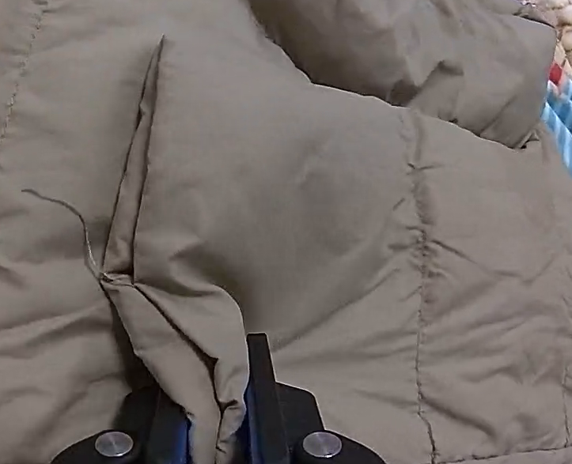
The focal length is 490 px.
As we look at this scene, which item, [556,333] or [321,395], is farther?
[556,333]

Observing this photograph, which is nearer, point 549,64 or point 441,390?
point 441,390

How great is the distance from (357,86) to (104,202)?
11.5cm

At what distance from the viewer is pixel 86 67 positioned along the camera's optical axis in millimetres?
105

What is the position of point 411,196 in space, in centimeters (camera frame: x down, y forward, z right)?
(-1.1, 14.9, 4.0)

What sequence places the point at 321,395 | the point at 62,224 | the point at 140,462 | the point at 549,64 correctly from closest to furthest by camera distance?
the point at 140,462
the point at 62,224
the point at 321,395
the point at 549,64

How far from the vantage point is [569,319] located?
0.623 ft

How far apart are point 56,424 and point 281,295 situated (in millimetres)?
63

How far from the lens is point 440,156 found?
164 mm

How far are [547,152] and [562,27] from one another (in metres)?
0.227

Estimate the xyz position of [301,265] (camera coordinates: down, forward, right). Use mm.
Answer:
(9, 126, 4)

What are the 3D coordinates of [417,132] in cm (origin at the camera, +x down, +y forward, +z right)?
(-3.4, 16.2, 4.6)

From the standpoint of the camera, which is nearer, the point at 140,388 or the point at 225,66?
the point at 140,388

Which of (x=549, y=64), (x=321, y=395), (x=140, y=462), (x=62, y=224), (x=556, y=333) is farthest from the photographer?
(x=549, y=64)

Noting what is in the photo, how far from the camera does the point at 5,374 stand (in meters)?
0.083

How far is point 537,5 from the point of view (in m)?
0.407

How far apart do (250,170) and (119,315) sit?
48 mm

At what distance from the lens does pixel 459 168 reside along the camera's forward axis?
0.552 ft

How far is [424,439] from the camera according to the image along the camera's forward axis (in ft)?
0.430

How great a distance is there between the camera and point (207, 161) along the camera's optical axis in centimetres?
11.5

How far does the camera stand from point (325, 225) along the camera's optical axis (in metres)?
0.131

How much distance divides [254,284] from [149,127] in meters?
0.046

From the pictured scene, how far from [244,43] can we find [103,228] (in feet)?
0.267
